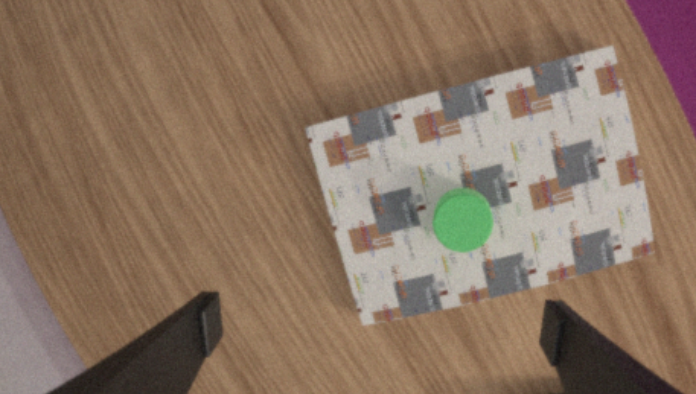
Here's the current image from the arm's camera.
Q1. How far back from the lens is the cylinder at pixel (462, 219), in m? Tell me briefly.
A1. From the viewpoint of this photo, the cylinder at pixel (462, 219) is 0.329 metres away.

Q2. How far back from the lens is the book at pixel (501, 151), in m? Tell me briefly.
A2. From the viewpoint of this photo, the book at pixel (501, 151) is 0.340 metres away.

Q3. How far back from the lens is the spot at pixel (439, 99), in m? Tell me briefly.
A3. From the viewpoint of this photo, the spot at pixel (439, 99) is 0.341 metres away.

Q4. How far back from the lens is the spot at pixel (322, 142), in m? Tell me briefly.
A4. From the viewpoint of this photo, the spot at pixel (322, 142) is 0.363 metres away.

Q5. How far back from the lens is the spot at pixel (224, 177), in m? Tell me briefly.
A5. From the viewpoint of this photo, the spot at pixel (224, 177) is 0.402 metres away.

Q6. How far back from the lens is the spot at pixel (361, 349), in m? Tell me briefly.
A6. From the viewpoint of this photo, the spot at pixel (361, 349) is 0.407 metres away.

